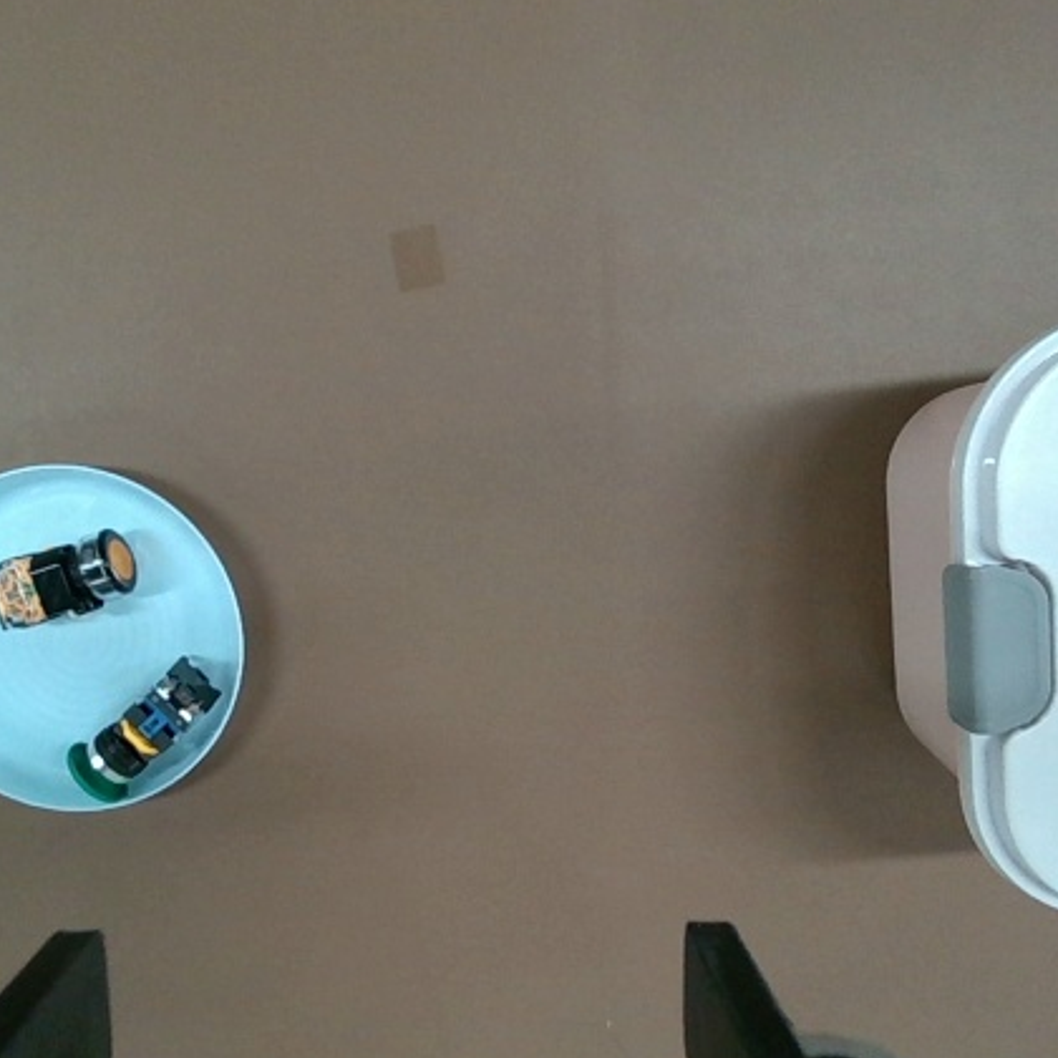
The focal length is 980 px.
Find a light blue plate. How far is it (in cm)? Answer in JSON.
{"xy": [6, 701], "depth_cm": 53.5}
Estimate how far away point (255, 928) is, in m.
0.550
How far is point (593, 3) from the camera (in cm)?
47.0
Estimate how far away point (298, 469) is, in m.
0.510
